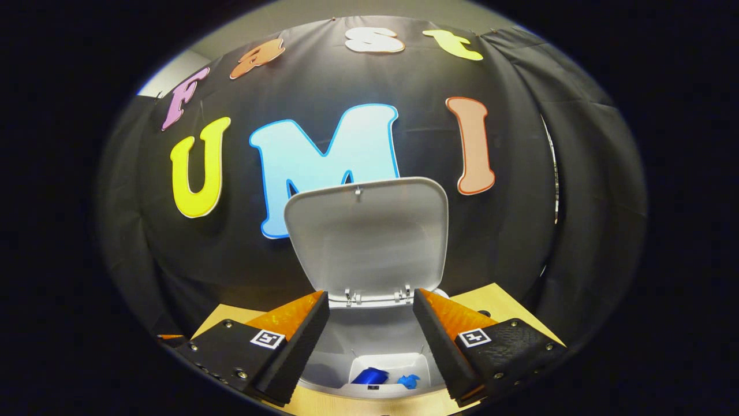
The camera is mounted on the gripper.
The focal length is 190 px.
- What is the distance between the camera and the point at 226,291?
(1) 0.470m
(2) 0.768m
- (1) 0.470m
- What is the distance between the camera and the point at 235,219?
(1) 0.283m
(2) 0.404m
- (2) 0.404m
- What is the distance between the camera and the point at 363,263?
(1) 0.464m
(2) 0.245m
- (2) 0.245m
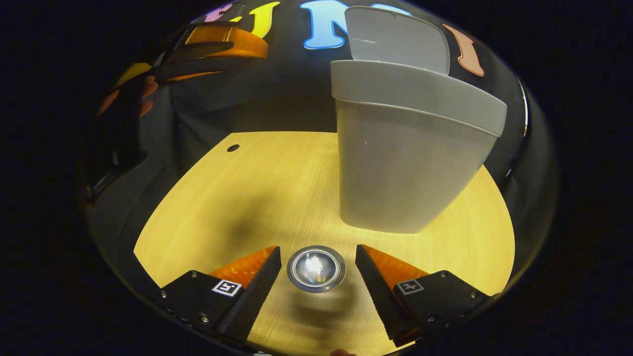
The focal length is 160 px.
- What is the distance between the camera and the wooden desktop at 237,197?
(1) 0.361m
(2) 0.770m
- (1) 0.361m
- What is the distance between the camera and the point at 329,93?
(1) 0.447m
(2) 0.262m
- (1) 0.447m
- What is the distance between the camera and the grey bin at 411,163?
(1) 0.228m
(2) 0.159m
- (2) 0.159m
